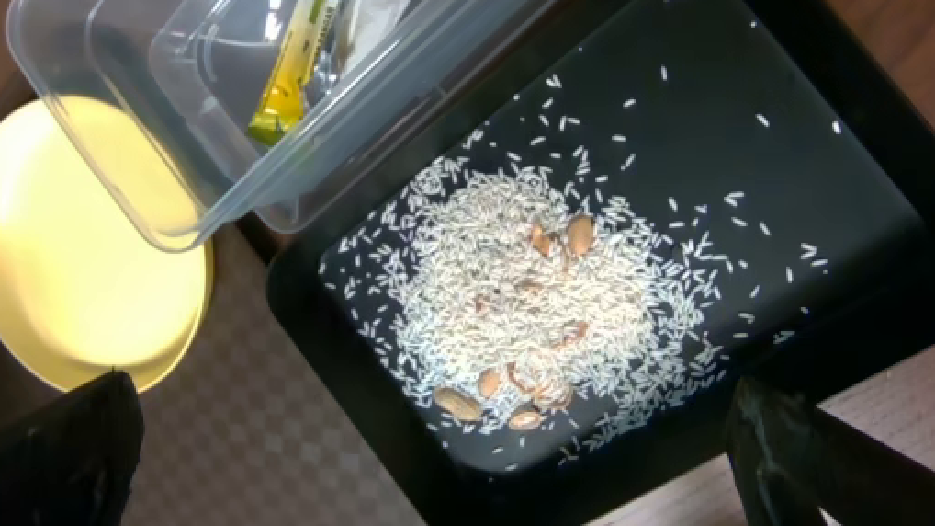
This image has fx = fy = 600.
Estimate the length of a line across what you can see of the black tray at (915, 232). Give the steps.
True size ≈ 29.1 cm
Edge pixels: (380, 458), (886, 79)
Apparent size = √((886 − 380)² + (458 − 79)²) = 632 px
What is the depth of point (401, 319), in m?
0.322
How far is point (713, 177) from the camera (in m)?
0.267
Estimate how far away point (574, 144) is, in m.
0.283
